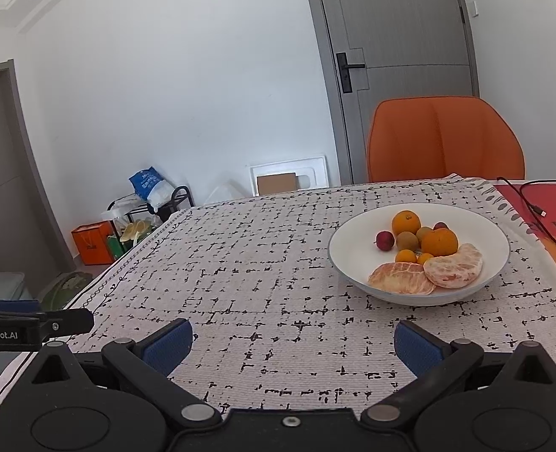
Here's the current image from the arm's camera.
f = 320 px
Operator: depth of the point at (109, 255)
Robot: 7.5 feet.
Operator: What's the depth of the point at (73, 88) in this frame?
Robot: 6.3 feet.
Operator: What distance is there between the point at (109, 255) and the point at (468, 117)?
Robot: 8.2 feet.
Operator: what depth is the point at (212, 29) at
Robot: 5.3 feet.
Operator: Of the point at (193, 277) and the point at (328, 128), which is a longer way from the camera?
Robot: The point at (328, 128).
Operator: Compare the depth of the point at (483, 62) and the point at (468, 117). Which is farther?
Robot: The point at (483, 62).
